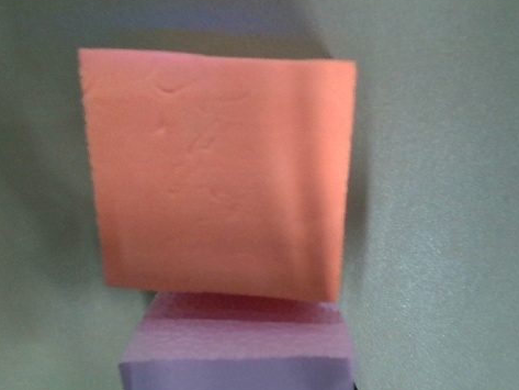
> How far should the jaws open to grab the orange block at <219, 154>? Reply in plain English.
The real-world width of the orange block at <219, 154> is close to 6.1 centimetres.
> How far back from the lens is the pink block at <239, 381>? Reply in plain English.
Looking through the camera, the pink block at <239, 381> is about 11.0 centimetres away.
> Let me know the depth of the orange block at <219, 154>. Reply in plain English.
Measured from the camera, the orange block at <219, 154> is 10.0 centimetres away.
